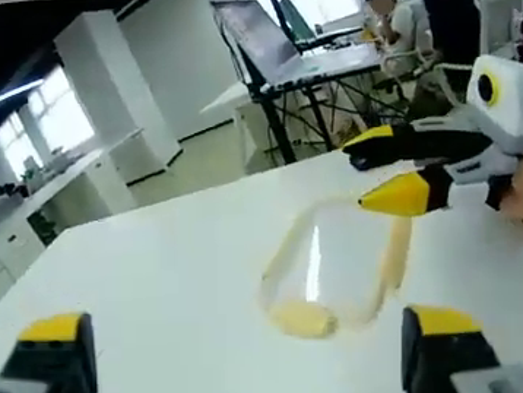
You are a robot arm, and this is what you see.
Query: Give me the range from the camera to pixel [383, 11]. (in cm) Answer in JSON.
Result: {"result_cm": 189.7}
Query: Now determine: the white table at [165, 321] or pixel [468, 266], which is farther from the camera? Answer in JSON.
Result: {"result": "white table at [165, 321]"}
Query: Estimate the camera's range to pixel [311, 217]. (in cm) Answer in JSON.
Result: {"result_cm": 44.3}
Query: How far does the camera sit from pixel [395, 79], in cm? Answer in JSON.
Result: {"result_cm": 206.2}
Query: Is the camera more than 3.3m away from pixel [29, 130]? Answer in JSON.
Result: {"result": true}
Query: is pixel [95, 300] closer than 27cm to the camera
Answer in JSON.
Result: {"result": false}
